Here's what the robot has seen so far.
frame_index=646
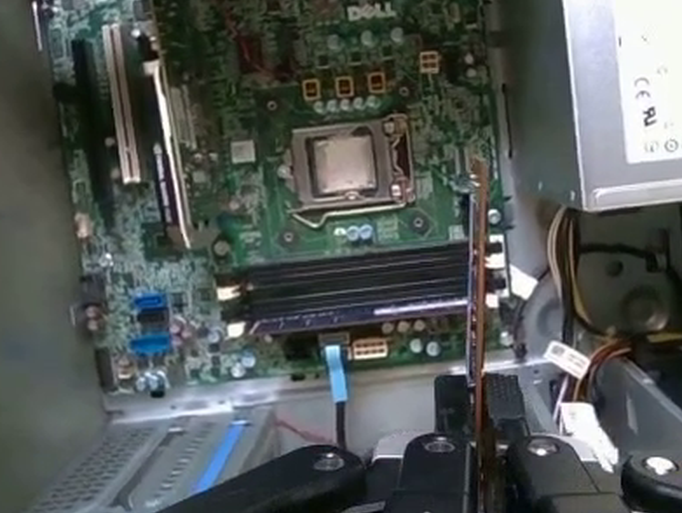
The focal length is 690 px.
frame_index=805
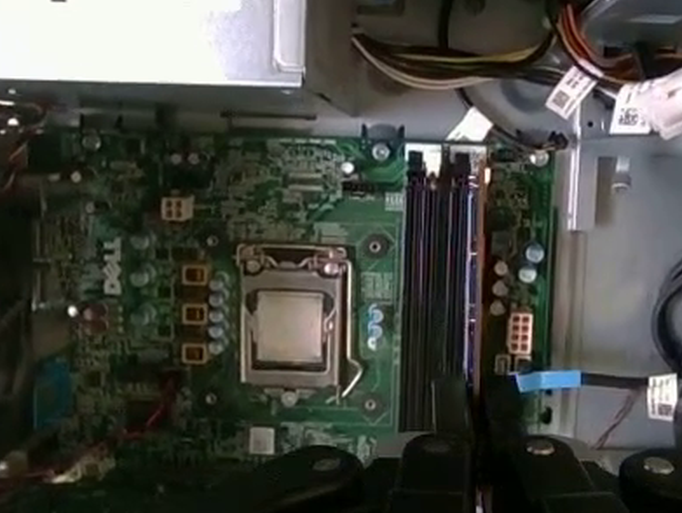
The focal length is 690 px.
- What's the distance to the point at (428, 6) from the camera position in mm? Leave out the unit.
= 309
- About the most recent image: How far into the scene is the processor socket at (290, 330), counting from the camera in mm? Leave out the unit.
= 324
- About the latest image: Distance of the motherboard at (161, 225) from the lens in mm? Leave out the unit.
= 328
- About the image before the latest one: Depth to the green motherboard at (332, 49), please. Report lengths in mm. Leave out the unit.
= 382
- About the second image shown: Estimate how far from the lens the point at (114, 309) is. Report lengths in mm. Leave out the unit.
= 337
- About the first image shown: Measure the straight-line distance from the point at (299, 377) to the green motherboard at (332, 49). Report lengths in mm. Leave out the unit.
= 194
